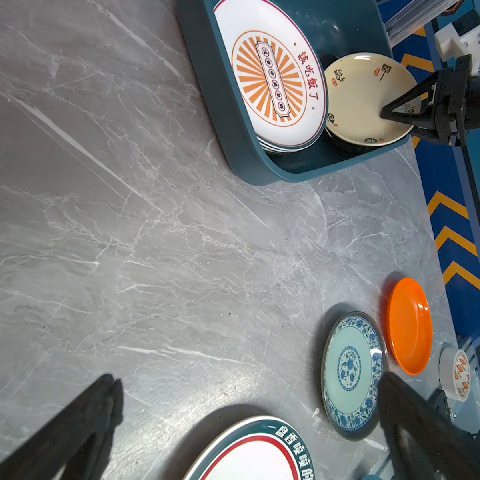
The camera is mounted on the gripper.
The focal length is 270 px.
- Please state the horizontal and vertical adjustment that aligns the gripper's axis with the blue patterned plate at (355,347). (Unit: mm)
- The alignment correction needed for the blue patterned plate at (355,347) in the tool frame is 160 mm right and 226 mm down.
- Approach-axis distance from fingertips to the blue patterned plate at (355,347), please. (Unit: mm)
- The blue patterned plate at (355,347) is 220 mm ahead.
